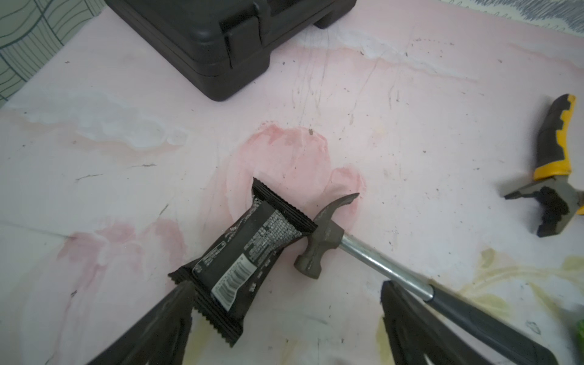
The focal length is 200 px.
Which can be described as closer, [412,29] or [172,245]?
[172,245]

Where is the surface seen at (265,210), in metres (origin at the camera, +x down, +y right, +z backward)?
(0.019, -0.014, -0.126)

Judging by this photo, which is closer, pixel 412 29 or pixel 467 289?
pixel 467 289

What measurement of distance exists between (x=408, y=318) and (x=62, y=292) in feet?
0.618

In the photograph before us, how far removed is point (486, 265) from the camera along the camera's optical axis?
0.507ft

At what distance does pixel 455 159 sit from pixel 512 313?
0.116 m

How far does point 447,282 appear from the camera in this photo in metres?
0.147

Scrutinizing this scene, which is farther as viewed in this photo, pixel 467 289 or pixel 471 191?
pixel 471 191

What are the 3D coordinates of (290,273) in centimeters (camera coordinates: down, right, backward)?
(6.1, 0.2, -14.0)

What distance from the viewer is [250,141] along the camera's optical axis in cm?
17.9

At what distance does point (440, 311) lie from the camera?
0.130m

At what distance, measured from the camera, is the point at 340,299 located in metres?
0.136

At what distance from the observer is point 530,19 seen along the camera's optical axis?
33.1 centimetres

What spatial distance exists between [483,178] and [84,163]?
335mm

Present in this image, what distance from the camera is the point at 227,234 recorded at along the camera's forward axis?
13.2cm

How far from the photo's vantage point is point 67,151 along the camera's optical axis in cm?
15.9

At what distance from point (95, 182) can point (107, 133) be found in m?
0.041

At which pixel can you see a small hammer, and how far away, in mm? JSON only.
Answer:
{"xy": [322, 243], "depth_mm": 135}
